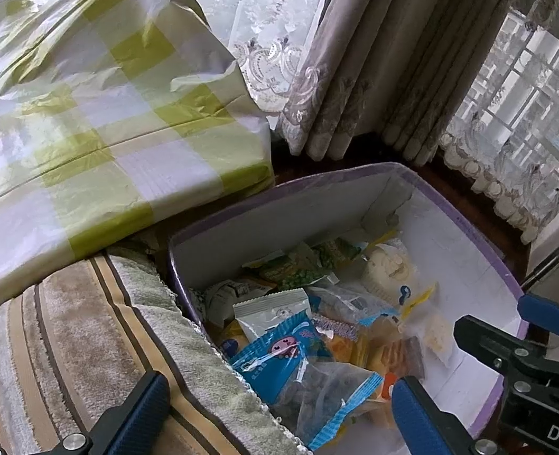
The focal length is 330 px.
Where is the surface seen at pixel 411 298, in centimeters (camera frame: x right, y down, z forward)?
(15.5, 7.8, 35.3)

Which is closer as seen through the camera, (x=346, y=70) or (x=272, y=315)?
(x=272, y=315)

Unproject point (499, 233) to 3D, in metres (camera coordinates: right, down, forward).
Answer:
(1.231, -0.025, 1.539)

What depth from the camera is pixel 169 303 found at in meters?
0.165

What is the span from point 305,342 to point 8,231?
0.684 feet

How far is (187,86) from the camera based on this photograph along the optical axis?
0.943ft

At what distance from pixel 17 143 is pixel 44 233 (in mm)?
127

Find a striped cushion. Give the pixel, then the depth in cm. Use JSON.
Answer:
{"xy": [84, 379], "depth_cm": 9.5}

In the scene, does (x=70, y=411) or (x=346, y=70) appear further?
(x=346, y=70)

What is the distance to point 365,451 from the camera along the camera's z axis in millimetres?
243

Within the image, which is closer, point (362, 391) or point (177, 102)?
point (362, 391)

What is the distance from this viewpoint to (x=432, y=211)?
37.4 centimetres

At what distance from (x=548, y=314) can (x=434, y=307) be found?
9.28 inches

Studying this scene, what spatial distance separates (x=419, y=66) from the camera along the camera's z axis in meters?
1.282

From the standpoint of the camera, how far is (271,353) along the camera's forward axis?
19.5 cm

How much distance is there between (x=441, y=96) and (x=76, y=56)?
56.97 inches

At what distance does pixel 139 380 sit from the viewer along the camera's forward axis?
10.3cm

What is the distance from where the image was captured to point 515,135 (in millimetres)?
1265
